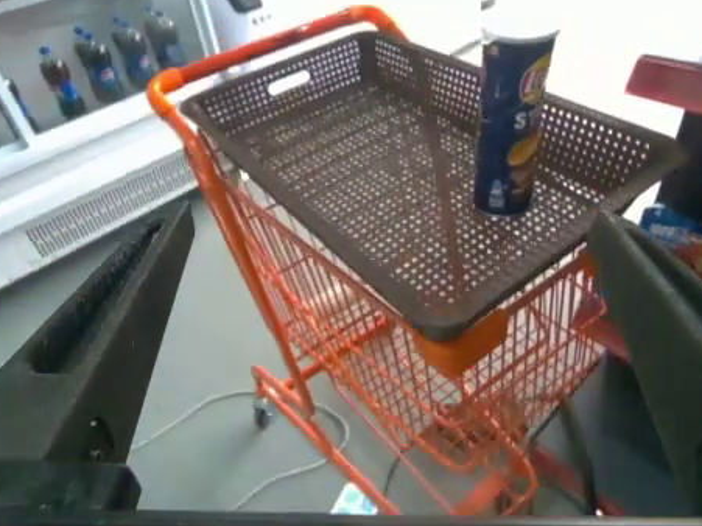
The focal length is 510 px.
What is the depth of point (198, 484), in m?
1.215
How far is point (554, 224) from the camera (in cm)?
55.1
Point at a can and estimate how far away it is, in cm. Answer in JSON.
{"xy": [514, 114], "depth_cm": 47.8}
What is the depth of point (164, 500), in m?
1.188
